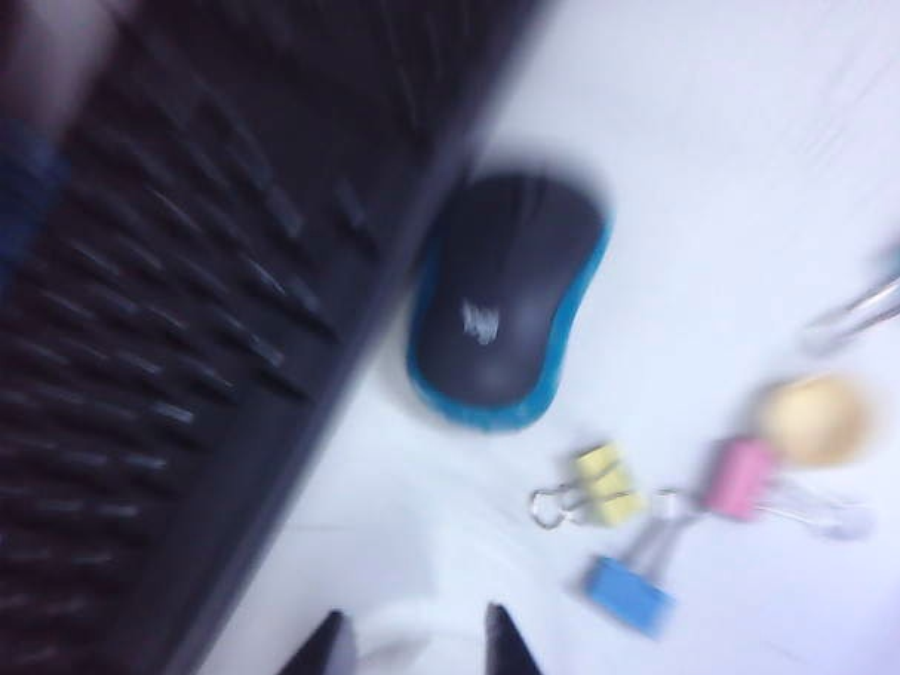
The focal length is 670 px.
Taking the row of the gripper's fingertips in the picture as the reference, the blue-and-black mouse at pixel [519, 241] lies above it.
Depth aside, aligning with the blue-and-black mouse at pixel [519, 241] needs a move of 1.8 cm to the right and 0.7 cm up.
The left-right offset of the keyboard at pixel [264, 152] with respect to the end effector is 7.1 cm to the left.
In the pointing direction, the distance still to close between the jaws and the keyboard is 17.8 cm.
